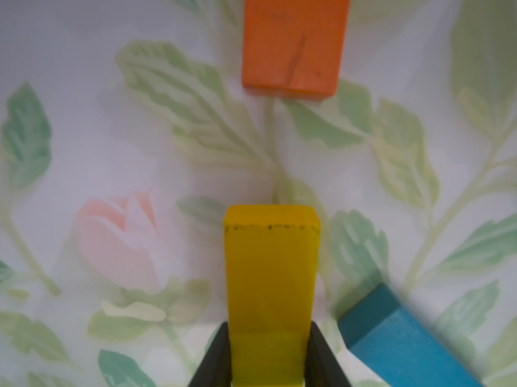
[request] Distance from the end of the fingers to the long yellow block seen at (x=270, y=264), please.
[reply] 1.6 inches
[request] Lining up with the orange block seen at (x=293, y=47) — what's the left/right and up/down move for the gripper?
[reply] Right by 0.3 inches, up by 3.8 inches
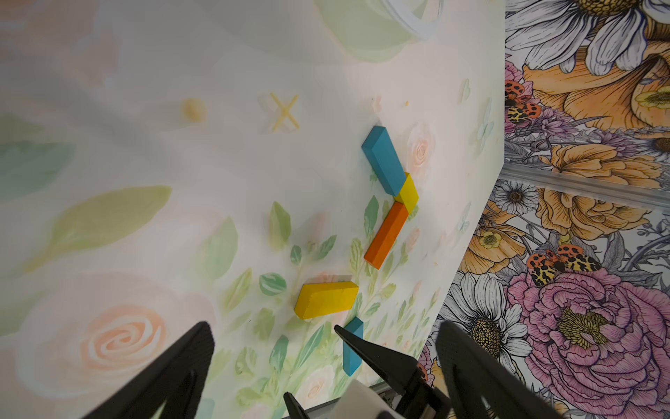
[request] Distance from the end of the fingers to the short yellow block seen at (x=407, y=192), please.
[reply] 10.2 inches
